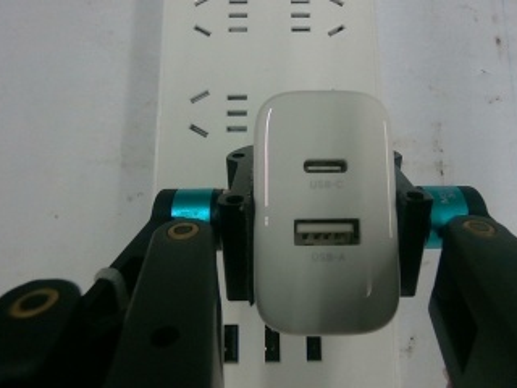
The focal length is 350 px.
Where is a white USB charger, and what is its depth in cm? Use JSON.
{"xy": [325, 214], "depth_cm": 8.5}
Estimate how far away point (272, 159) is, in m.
0.09
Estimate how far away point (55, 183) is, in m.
0.16
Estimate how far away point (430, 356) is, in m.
0.15
